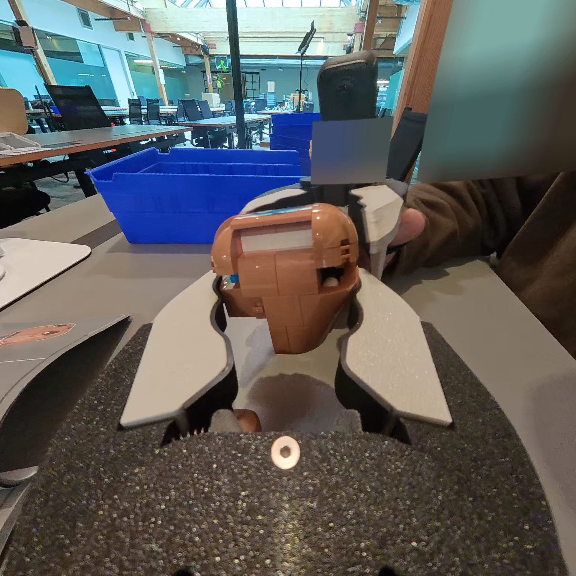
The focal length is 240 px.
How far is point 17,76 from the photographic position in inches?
171.55

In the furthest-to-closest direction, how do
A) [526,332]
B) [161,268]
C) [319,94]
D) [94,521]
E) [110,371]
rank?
[161,268] → [526,332] → [319,94] → [110,371] → [94,521]

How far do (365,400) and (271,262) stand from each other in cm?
5.6

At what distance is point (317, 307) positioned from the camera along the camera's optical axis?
0.325 feet

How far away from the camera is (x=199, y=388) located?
66 mm

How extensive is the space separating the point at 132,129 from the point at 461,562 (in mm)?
3339

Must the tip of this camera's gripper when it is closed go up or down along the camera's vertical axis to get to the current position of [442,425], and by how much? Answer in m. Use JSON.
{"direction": "down", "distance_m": 0.043}

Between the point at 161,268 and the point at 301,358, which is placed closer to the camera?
the point at 301,358

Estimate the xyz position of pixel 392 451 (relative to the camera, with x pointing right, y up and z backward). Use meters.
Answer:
(0.022, -0.034, -0.050)

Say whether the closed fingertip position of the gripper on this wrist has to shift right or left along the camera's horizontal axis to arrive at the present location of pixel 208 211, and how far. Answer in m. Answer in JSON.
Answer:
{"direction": "left", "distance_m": 0.109}

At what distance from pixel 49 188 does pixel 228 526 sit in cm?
450.0

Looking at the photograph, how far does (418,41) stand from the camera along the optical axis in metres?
1.252

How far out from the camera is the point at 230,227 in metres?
0.091

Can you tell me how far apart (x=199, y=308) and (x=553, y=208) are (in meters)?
0.369

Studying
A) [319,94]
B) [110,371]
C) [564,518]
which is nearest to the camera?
[110,371]

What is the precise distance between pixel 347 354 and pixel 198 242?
346 millimetres

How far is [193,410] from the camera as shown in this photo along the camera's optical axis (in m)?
0.064

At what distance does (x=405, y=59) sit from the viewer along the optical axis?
4.944 meters

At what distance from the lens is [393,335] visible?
8.4cm

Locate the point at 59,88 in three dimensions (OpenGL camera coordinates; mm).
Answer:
(-2110, 1847, -2232)

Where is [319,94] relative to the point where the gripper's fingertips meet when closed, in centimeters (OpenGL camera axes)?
(2.6, 14.4, -4.9)

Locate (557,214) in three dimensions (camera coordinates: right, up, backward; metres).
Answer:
(0.284, 0.077, -0.255)

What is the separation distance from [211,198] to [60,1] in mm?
8448

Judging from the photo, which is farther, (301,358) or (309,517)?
(301,358)

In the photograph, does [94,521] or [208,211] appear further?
[208,211]

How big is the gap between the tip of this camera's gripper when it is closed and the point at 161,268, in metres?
0.241

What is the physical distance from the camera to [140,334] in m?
0.084
